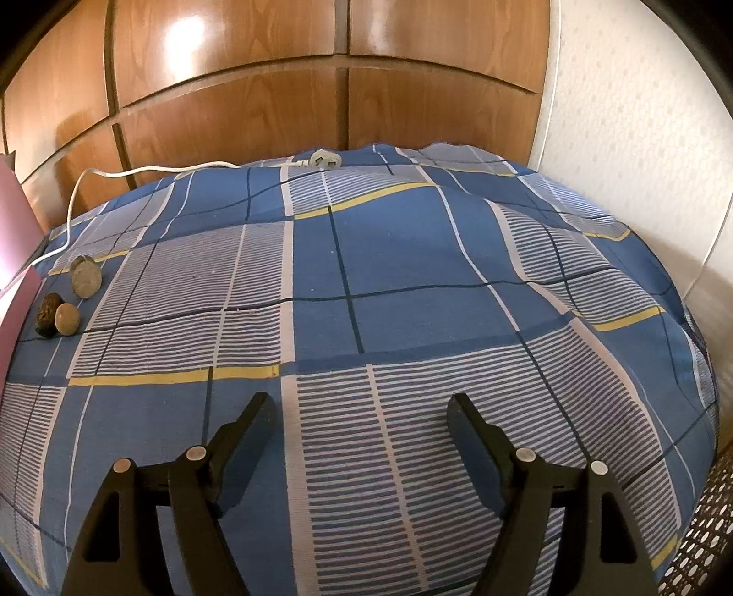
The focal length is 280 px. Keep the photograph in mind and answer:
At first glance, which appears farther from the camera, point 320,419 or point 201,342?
point 201,342

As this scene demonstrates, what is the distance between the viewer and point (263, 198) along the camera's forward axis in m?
0.244

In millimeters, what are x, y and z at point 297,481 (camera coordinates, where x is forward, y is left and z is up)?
(93, 24, -61)

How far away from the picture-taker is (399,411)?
0.116 meters

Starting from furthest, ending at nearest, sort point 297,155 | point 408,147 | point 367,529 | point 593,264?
point 408,147 → point 297,155 → point 593,264 → point 367,529

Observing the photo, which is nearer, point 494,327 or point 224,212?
point 494,327

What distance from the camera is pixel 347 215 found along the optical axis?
0.736 ft

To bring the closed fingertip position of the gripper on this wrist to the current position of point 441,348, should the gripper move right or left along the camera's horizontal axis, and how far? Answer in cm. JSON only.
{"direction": "right", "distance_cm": 4.1}

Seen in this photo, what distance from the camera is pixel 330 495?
0.294 feet

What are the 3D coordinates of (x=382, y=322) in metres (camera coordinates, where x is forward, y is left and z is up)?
(0.152, -0.012, -0.001)

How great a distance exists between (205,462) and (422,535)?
7.7 centimetres

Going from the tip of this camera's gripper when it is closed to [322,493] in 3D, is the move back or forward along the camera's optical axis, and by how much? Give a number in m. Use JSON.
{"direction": "back", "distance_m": 0.039}

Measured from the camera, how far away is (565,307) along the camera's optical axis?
14.8cm

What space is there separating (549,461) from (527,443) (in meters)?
0.015

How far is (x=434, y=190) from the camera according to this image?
20.9 cm

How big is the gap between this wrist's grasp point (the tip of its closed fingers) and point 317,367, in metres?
0.025

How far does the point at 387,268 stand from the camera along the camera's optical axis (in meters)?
0.183

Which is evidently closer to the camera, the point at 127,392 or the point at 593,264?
the point at 127,392

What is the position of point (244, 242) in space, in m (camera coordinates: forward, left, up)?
(0.206, 0.092, 0.061)

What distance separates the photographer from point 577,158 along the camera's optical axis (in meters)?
0.325

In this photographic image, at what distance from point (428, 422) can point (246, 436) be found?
0.073 m

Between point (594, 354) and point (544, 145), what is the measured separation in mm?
507

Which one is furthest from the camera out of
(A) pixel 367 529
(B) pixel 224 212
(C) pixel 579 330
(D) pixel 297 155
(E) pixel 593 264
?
(D) pixel 297 155

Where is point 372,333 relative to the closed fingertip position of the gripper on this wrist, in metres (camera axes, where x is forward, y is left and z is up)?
(0.017, -0.005, 0.029)

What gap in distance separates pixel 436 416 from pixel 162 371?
0.141 m

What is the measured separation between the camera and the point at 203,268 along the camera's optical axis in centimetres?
18.6

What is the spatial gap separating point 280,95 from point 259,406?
0.427 m
